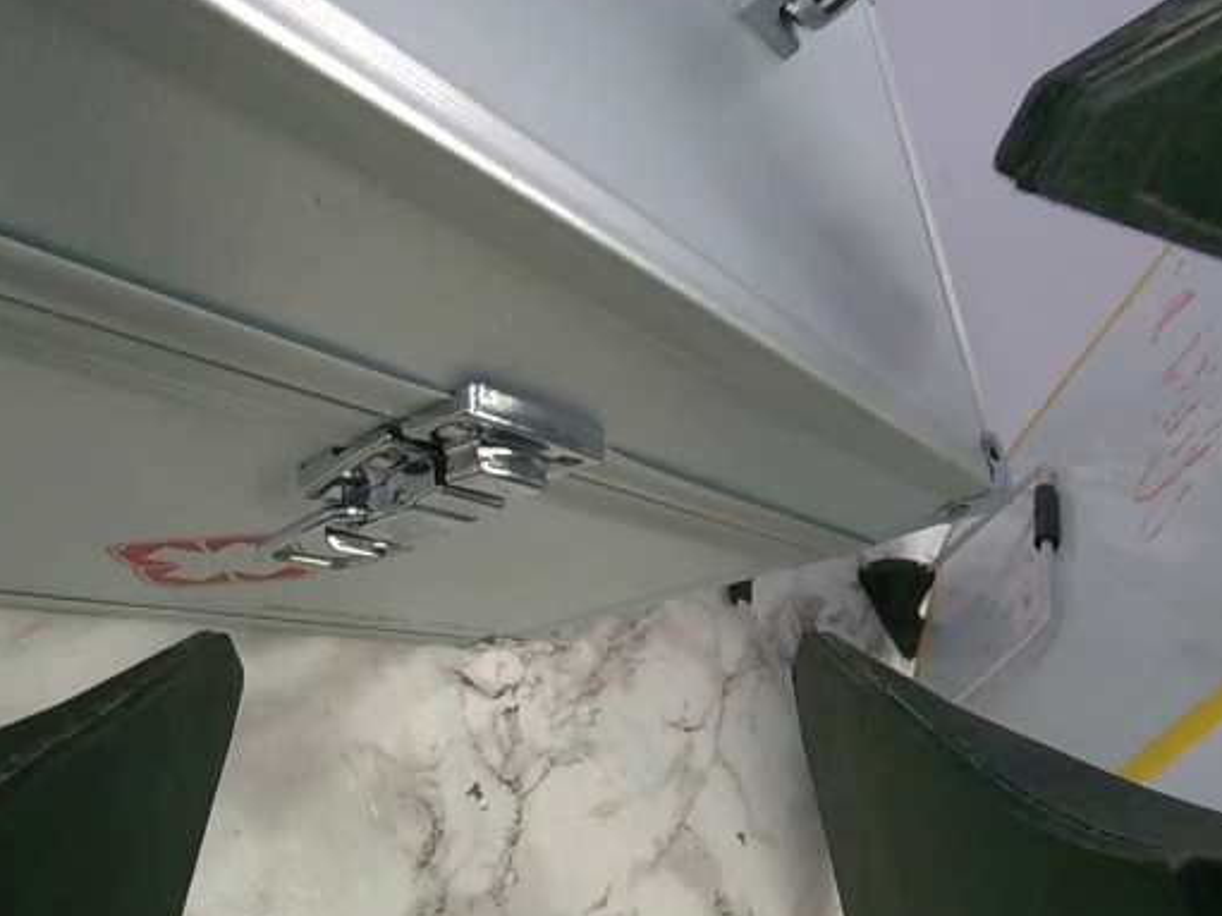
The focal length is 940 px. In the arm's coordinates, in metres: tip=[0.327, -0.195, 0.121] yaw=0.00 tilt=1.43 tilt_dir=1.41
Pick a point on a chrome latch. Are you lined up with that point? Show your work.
Chrome latch: pixel (431, 474)
Going straight down, the gripper lands at: (173, 765)
Gap right in the image: about -0.028 m (as if seen from straight overhead; perspective puts the point's pixel right of the landing spot)
Gap up in the image: about 0.016 m
Image right, in the arm's axes = (cos(yaw), sin(yaw)) = (cos(0.00), sin(0.00)) = (1.000, 0.000)
Image up, in the arm's axes = (-sin(yaw), cos(yaw)) = (0.000, 1.000)
Move = gap right * image right + gap up * image up = -0.028 * (1.000, 0.000) + 0.016 * (0.000, 1.000) = (-0.028, 0.016) m
Goal = tip + move = (0.327, -0.195) + (-0.028, 0.016) = (0.299, -0.179) m
Length of the move = sqrt((-0.028)^2 + 0.016^2) = 0.032 m
Lined up (within 0.02 m)? 0.032 >= 0.02, so no
